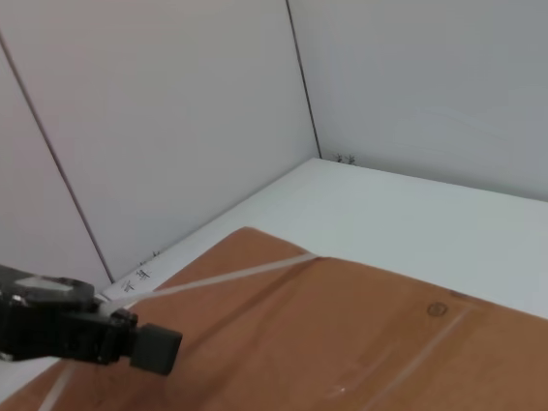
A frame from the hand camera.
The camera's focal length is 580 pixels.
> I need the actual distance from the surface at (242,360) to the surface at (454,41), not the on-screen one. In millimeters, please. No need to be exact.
423 mm
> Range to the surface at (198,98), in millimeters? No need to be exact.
785 mm
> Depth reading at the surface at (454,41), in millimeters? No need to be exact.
672 mm
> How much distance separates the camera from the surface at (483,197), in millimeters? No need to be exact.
718 mm
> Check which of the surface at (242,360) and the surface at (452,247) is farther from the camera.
The surface at (452,247)
